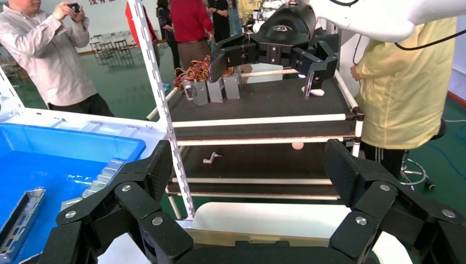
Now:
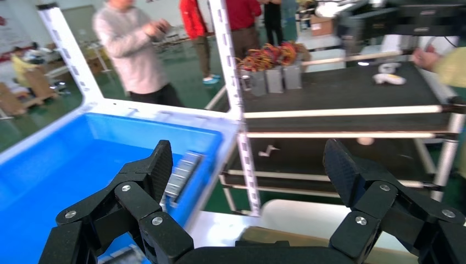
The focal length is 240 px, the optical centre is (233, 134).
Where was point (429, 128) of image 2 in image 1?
[340, 133]
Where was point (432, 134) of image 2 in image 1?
[342, 138]
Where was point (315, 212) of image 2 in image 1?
[243, 211]
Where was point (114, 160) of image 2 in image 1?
[33, 171]
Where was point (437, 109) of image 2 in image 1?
[345, 117]
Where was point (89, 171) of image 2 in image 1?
[1, 184]
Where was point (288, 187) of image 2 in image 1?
[230, 191]
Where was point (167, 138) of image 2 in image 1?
[92, 147]
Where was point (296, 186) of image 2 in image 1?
[237, 190]
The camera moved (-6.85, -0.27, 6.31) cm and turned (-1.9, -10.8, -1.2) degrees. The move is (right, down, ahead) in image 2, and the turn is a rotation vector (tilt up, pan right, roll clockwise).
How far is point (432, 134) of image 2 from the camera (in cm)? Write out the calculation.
Match in image 1: (342, 138)
Lens distortion: small
Corrected for the turn = (342, 138) rotated by (1.9, 10.8, 1.2) degrees = (402, 133)
Parallax in x = 402 - 432 = -30 px
Pixels from centre = 402 - 233 = 169 px
Depth = (focal length * move right - pixels from centre * move ahead) / parallax = (240 * (-6.85) - 169 * 6.31) / (-30) = (-1644 - 1066.39) / (-30) = -2710.39 / (-30) = 90.3 cm
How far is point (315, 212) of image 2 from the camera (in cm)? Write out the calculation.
Match in image 1: (243, 211)
Lens distortion: small
Corrected for the turn = (243, 211) rotated by (1.9, 10.8, 1.2) degrees = (287, 205)
Parallax in x = 287 - 315 = -28 px
Pixels from centre = 287 - 233 = 54 px
Depth = (focal length * move right - pixels from centre * move ahead) / parallax = (240 * (-6.85) - 54 * 6.31) / (-28) = (-1644 - 340.74) / (-28) = -1984.74 / (-28) = 70.9 cm
